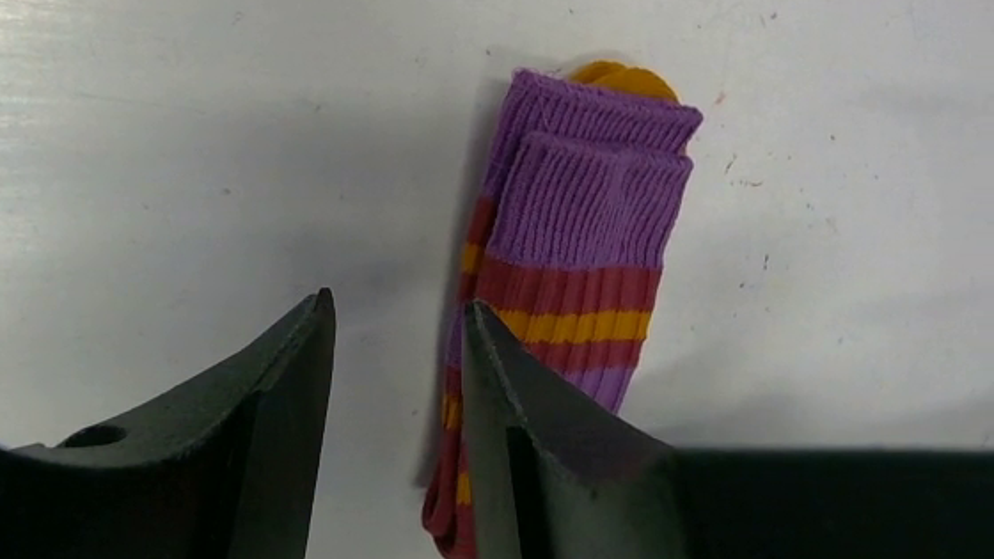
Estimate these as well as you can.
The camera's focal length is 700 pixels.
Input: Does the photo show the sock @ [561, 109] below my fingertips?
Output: no
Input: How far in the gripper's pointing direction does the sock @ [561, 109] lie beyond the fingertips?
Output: ~8.0 centimeters
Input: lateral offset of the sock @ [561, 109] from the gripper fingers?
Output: 4.6 centimeters to the right
